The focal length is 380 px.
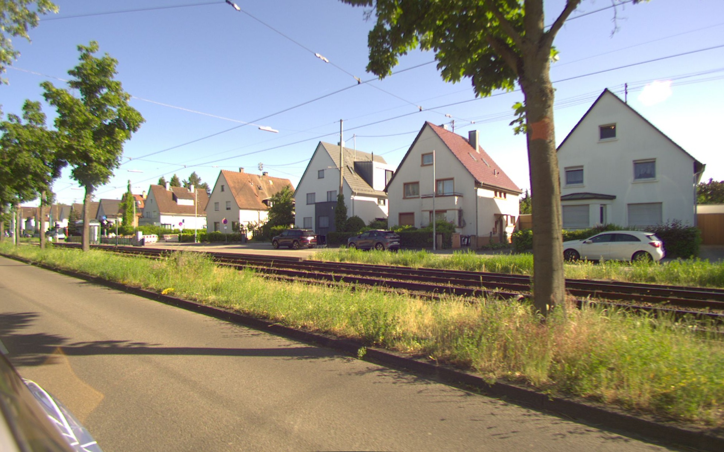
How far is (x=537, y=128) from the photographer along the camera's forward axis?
4.43 meters

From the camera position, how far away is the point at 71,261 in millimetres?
14684

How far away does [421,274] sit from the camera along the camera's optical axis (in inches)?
456

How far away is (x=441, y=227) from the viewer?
1087 inches

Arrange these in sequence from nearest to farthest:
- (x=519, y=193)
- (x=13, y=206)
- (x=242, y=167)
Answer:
(x=13, y=206)
(x=519, y=193)
(x=242, y=167)

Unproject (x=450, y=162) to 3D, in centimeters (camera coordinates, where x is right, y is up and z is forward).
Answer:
(815, 525, 3280)

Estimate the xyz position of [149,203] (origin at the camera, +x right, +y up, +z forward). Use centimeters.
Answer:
(-4228, 419, 7699)

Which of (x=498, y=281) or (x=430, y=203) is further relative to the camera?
(x=430, y=203)

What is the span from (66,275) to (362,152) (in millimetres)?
39161

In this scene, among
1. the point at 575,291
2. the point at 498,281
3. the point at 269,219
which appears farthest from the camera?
the point at 269,219

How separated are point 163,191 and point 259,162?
27.1 metres

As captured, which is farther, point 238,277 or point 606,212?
point 606,212

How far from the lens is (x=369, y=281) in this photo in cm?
1083

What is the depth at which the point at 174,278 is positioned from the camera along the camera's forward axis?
9.73 m

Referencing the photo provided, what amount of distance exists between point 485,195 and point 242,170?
4241 cm

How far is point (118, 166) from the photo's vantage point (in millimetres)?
18655

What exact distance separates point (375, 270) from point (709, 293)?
30.7 ft

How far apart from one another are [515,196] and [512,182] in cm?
143

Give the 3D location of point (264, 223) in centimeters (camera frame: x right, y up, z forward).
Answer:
(-1165, 16, 4754)

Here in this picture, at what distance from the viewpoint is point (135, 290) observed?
30.5 ft

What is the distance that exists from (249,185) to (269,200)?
10.5 m

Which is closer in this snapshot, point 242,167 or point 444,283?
point 444,283

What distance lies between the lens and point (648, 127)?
78.0ft
